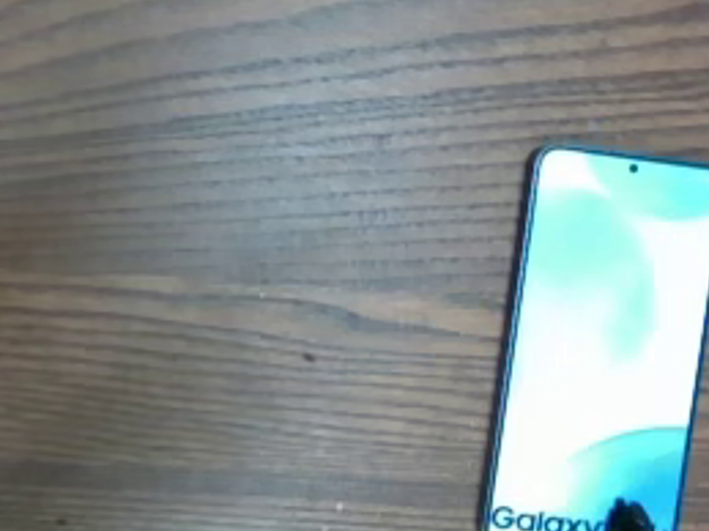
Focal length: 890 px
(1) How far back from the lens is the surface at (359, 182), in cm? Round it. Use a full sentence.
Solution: Relative to the camera, the surface at (359, 182) sits at a depth of 35 cm.
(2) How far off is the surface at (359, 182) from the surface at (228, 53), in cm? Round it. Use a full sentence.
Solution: In the real scene, the surface at (228, 53) and the surface at (359, 182) are separated by 7 cm, point to point.
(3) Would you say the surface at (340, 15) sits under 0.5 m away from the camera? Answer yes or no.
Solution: Yes.
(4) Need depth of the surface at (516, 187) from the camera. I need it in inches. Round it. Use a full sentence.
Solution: In this image, the depth of the surface at (516, 187) is roughly 14 in.
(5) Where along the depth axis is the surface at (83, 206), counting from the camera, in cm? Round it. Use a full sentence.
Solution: The camera is separated from the surface at (83, 206) by 33 cm.
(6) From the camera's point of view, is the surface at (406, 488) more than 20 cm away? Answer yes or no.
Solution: Yes.
